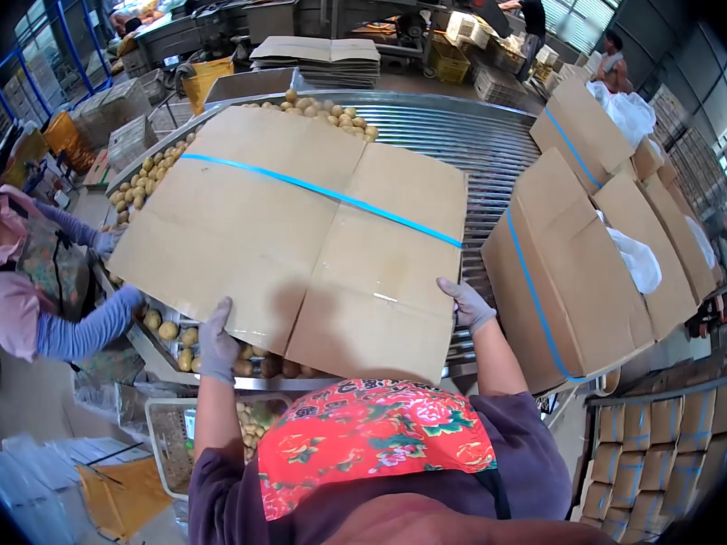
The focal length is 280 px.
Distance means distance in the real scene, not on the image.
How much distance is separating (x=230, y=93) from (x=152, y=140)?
815 mm

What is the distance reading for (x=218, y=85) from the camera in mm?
921

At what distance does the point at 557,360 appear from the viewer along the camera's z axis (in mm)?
380

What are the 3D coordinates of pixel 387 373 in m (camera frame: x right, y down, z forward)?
(0.040, 0.167, 0.438)

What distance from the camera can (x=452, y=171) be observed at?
627mm

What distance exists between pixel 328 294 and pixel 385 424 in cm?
26.8

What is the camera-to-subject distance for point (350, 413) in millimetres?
284

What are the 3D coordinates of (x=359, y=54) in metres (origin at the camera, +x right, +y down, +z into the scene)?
(-0.011, -1.120, 1.111)

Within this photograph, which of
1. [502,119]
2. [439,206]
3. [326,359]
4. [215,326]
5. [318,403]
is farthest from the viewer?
[502,119]

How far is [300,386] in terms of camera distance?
0.52 meters

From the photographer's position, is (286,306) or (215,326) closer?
(215,326)

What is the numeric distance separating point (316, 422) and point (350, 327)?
0.635 feet

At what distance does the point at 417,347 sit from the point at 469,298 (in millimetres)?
134

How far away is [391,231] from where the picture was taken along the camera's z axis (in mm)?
533

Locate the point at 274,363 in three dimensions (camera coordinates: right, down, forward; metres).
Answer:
(-0.189, 0.197, 0.556)

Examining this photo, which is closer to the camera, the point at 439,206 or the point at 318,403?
the point at 318,403

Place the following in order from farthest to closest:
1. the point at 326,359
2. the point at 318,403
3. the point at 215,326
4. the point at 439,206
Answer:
the point at 439,206, the point at 326,359, the point at 215,326, the point at 318,403

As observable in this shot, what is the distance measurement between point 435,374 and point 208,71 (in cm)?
200.2

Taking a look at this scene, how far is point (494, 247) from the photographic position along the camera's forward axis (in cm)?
61.9

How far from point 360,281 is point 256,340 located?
0.20 metres

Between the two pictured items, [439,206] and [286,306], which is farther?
[439,206]

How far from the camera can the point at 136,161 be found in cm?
74.1

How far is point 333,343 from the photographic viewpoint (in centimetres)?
44.2
